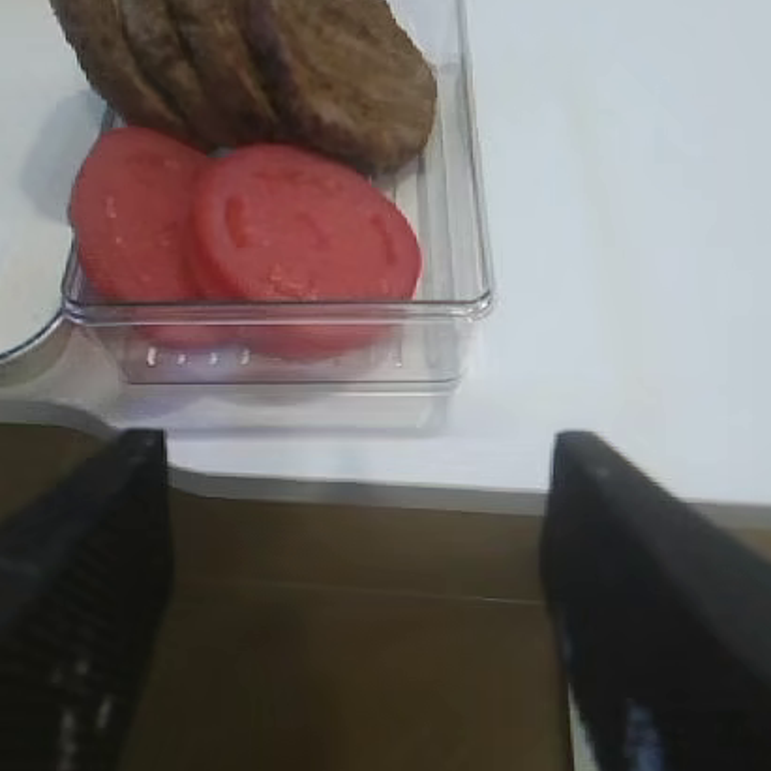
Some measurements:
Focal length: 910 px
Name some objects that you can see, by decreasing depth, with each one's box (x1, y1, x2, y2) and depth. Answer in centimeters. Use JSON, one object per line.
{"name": "red tomato slice", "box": [191, 144, 422, 358], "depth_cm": 31.7}
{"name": "red tomato slice", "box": [69, 128, 229, 349], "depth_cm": 30.3}

